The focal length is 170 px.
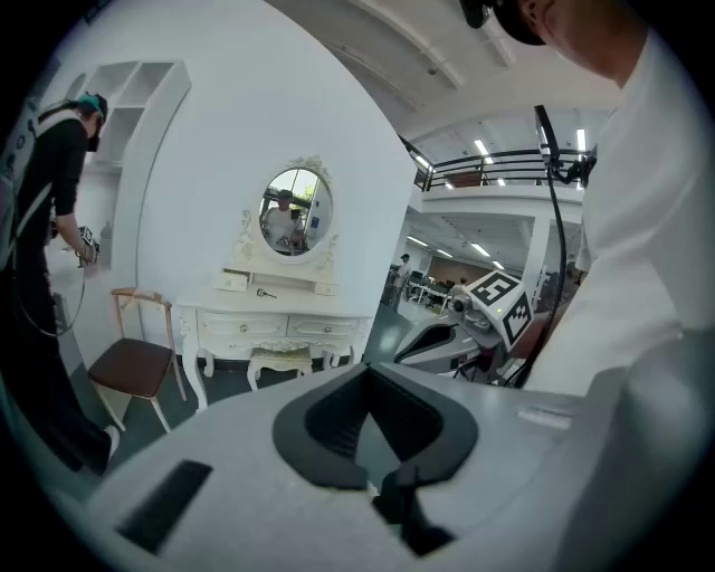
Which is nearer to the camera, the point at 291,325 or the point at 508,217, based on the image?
the point at 291,325

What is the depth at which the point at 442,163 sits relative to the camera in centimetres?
330.1

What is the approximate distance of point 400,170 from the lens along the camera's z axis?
4.885ft

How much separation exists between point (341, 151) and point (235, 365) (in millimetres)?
1945

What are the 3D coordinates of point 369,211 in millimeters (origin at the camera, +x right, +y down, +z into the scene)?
(68, -661, 1426)

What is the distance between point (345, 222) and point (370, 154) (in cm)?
65.9

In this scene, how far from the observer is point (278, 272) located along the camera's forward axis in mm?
1046

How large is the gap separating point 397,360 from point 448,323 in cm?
8.8

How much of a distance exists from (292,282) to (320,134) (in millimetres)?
1104

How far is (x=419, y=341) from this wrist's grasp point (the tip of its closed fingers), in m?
0.131

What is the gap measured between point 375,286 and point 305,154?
132.7 centimetres

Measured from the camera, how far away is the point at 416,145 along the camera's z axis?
3255 millimetres

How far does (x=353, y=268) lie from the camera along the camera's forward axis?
4.950 ft

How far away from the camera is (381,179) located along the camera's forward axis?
4.557ft

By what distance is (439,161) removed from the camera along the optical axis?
3.450 metres

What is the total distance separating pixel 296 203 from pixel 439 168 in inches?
162.04

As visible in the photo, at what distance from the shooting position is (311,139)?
94.3 centimetres

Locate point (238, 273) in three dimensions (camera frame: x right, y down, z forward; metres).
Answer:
(-0.735, -0.076, 0.876)

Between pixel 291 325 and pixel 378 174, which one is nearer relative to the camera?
pixel 291 325

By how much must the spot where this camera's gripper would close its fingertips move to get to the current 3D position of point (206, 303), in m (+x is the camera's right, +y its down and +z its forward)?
(-0.667, 0.021, 0.454)

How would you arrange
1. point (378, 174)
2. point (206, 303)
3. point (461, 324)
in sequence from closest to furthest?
1. point (461, 324)
2. point (206, 303)
3. point (378, 174)

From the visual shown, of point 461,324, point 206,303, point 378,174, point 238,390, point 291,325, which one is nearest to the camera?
point 461,324

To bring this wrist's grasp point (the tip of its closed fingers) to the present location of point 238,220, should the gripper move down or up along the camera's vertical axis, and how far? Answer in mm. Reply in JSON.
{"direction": "up", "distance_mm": 460}

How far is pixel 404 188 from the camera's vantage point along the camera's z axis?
5.201 ft

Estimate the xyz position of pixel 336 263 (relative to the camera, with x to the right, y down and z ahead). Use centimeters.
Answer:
(-20.6, -19.0, 138.4)

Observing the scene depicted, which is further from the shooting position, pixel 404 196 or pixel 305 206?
pixel 404 196

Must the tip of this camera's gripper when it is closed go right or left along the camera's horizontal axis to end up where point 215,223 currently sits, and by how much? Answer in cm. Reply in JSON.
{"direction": "left", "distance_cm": 90.8}
